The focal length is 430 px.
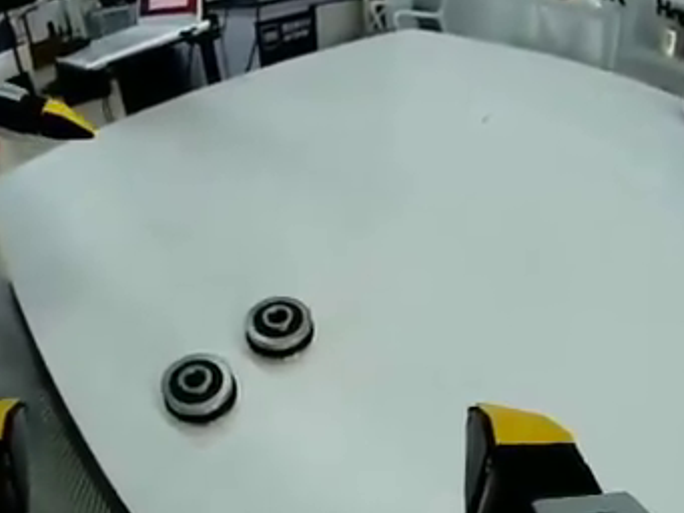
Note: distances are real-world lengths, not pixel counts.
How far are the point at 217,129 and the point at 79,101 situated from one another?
3.118 meters

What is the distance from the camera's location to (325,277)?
12.69 inches

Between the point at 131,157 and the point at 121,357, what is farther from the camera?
the point at 131,157

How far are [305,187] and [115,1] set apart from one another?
5132 millimetres

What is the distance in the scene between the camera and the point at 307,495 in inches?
7.67

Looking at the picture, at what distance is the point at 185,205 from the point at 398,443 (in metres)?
0.303

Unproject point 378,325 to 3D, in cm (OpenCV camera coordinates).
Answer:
(2.5, 4.7, 28.6)

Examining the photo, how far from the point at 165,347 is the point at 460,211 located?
0.280 m

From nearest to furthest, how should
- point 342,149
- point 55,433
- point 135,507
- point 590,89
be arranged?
1. point 135,507
2. point 55,433
3. point 342,149
4. point 590,89

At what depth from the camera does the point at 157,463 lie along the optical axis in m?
0.201

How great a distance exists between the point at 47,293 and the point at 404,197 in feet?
1.107

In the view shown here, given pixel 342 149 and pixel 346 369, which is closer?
pixel 346 369

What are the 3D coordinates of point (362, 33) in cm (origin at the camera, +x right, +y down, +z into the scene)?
(17.5, -135.9, 237.6)

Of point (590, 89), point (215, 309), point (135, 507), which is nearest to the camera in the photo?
point (135, 507)

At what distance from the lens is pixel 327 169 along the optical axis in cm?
45.3

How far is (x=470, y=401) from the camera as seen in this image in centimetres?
23.9

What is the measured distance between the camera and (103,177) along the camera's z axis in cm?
45.1

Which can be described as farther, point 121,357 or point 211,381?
point 121,357

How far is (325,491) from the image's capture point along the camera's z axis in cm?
19.7

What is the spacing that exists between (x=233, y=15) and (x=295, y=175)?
6.135 feet

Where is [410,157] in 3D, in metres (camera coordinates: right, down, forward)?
(0.080, -0.110, 0.474)

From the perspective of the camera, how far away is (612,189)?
42.4 centimetres

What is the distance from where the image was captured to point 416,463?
0.689ft
